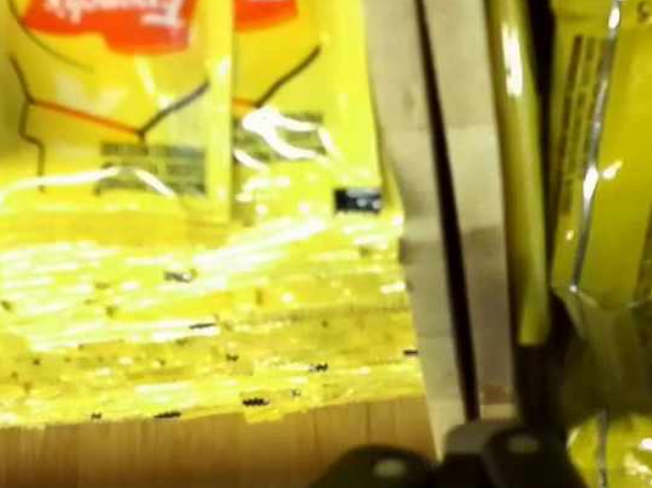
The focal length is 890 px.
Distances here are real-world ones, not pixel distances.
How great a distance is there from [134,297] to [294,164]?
0.05 metres

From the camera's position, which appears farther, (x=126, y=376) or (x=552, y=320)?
(x=126, y=376)

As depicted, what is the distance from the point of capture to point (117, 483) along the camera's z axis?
249mm

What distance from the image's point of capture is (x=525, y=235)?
0.16 meters

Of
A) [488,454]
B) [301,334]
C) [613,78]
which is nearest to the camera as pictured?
[488,454]

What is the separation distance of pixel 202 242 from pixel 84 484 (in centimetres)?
13.9

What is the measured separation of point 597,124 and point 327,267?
2.18 inches

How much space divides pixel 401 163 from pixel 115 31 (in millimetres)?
44

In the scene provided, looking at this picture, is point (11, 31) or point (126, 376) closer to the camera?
point (11, 31)

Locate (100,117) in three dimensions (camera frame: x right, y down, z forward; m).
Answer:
(-0.031, -0.018, 0.135)

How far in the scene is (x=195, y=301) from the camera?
0.565 feet

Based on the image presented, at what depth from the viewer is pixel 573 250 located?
0.541ft

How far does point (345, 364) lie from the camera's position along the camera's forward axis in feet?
0.67

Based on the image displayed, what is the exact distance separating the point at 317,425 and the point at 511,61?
12.5 cm

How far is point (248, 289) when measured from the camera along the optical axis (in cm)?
16.9

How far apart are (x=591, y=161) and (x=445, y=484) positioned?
0.229ft

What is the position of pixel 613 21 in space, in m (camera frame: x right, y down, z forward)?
(0.051, -0.040, 0.157)

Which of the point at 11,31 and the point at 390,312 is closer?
the point at 11,31

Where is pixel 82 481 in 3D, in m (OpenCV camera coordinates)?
(-0.065, 0.065, 0.250)

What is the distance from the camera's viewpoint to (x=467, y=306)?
167mm

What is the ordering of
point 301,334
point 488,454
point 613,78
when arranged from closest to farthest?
point 488,454
point 613,78
point 301,334

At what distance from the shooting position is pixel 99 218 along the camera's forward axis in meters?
0.14

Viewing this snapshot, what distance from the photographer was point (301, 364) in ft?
0.67
